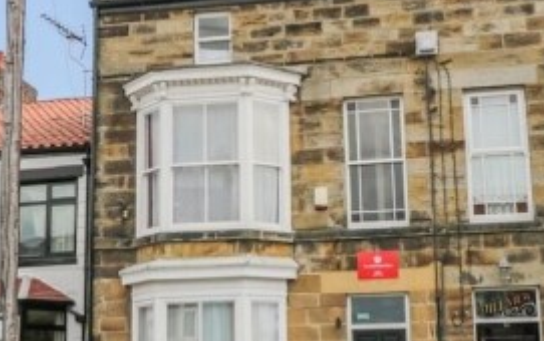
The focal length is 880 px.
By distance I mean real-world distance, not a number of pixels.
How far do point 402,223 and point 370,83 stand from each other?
263cm

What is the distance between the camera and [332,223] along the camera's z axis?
51.4 feet

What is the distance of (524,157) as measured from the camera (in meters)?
15.5

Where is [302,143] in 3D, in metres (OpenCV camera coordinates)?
(0.54, -0.48, 16.07)

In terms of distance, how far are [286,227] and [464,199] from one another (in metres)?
3.16

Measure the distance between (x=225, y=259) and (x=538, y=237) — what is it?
5331mm

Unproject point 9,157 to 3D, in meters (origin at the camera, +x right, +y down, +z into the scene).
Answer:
(-3.91, -0.19, 13.02)

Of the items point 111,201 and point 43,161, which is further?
point 43,161

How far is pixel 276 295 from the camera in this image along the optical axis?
1526 centimetres

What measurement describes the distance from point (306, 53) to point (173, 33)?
8.46 feet

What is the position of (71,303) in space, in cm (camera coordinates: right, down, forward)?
(-429, 285, 1856)

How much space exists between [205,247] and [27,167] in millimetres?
6520

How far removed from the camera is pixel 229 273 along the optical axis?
15.0 meters

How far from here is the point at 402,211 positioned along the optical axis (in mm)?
15723

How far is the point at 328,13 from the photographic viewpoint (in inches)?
651

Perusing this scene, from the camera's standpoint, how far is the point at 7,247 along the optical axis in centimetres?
1268

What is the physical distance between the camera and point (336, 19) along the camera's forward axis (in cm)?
1650

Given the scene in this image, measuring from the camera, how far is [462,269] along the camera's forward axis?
49.6 feet

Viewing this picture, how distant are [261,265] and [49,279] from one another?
6.30 m

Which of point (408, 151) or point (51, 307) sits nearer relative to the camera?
point (408, 151)

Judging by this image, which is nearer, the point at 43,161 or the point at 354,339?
the point at 354,339
